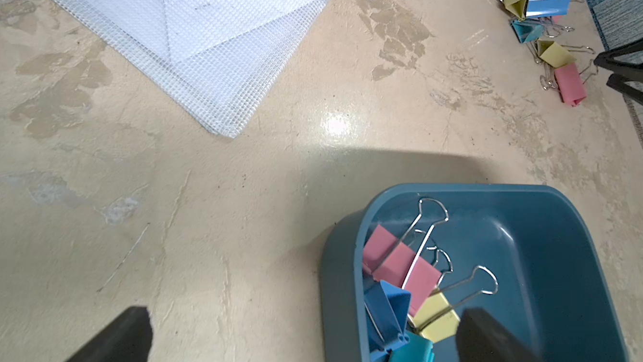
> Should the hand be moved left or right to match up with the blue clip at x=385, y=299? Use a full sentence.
Relative to my fingers, the blue clip at x=385, y=299 is on my right.
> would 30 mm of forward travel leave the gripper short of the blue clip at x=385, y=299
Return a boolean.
True
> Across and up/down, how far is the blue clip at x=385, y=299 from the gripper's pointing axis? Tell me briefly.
Move 48 mm to the right and 90 mm down.
